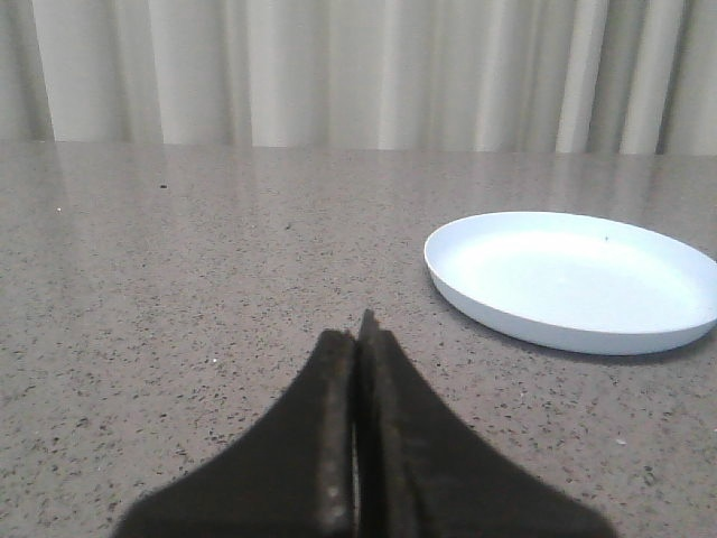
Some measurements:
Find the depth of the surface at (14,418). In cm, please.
23.8 cm
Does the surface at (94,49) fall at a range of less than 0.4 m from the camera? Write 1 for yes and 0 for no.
0
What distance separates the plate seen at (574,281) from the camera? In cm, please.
37.0 cm
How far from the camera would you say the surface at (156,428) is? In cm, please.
23.2 cm
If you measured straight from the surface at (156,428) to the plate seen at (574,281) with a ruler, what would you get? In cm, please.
27.3 cm
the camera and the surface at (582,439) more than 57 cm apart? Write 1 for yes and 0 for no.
0
